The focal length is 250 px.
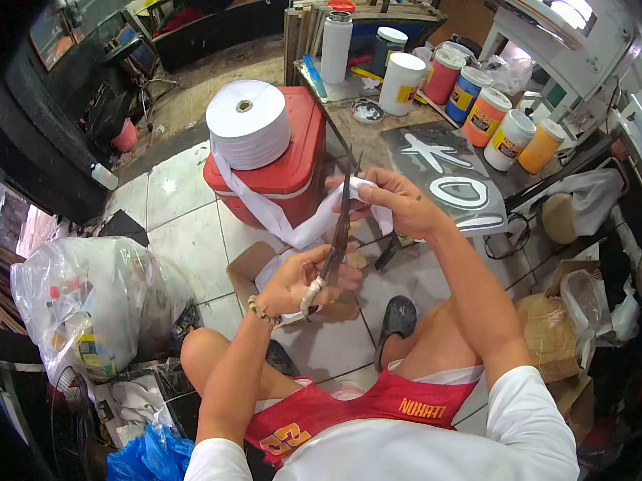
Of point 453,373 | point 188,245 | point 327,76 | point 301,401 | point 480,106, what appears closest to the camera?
point 453,373

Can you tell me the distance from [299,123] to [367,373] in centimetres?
83.1

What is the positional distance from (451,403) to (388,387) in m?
0.14

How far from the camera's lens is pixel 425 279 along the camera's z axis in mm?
805

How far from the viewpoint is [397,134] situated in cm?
59.1

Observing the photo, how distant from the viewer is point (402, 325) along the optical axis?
734 millimetres

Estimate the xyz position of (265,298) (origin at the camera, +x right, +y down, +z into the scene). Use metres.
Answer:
(-0.079, 0.081, 0.336)

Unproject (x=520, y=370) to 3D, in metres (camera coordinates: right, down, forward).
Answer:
(0.255, 0.173, 0.207)

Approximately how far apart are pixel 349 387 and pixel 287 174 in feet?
2.15

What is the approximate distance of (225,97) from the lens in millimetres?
531

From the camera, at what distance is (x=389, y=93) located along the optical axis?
0.56 metres

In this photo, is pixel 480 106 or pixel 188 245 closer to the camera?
pixel 480 106

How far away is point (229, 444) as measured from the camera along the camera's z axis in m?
0.24

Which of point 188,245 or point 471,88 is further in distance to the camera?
point 188,245

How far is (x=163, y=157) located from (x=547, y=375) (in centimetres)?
183.5

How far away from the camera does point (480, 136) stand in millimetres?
538

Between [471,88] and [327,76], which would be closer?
[471,88]

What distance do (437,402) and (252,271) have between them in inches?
20.98

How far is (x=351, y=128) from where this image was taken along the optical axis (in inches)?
23.23

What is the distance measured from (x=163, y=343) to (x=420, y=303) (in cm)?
95.0

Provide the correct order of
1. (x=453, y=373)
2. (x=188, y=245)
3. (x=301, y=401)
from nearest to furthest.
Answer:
(x=453, y=373) < (x=301, y=401) < (x=188, y=245)

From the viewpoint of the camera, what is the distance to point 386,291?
0.83 meters

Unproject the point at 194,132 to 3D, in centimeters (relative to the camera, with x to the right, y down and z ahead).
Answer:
(-70.3, -58.3, 113.4)
